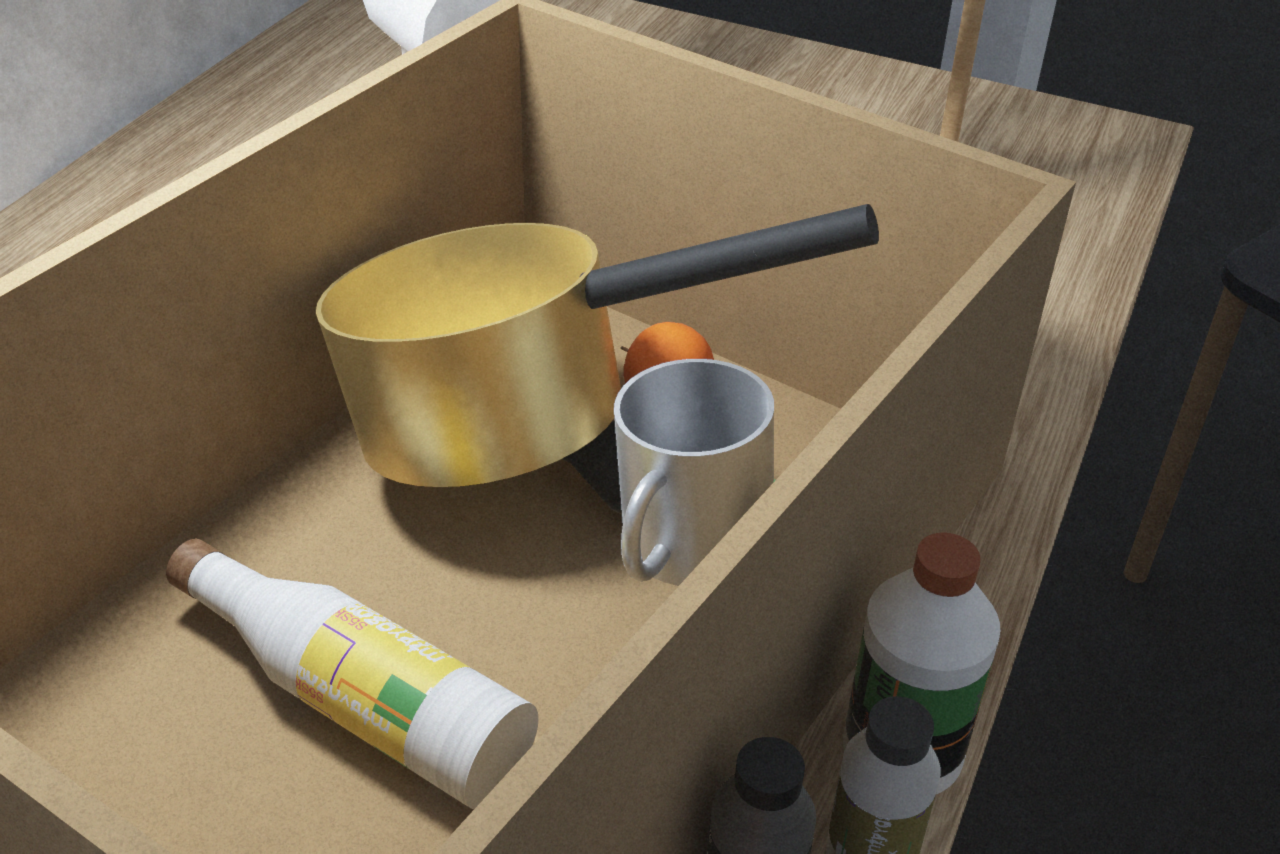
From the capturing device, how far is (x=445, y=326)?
0.97 m

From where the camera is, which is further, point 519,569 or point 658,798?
point 519,569

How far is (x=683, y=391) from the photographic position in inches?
32.05

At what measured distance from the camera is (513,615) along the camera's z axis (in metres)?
0.86

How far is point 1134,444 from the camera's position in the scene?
198.5cm

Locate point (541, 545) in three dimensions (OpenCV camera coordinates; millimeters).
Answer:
(-61, 73, 901)

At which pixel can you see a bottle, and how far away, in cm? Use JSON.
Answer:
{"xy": [763, 803], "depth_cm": 63.7}

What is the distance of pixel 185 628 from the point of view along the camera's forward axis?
84.3cm

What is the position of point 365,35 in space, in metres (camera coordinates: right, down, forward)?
(-0.264, -0.377, 1.411)

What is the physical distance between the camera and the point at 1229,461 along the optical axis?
6.443 feet

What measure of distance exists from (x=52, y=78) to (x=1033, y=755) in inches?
46.40

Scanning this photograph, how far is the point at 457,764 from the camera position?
28.46 inches

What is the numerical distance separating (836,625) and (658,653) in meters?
0.23

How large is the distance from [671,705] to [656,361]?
0.39 metres

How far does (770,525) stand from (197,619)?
39.7cm

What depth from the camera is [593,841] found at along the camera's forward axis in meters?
0.58

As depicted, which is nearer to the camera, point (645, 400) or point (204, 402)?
point (645, 400)

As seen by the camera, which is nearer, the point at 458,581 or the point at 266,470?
the point at 458,581
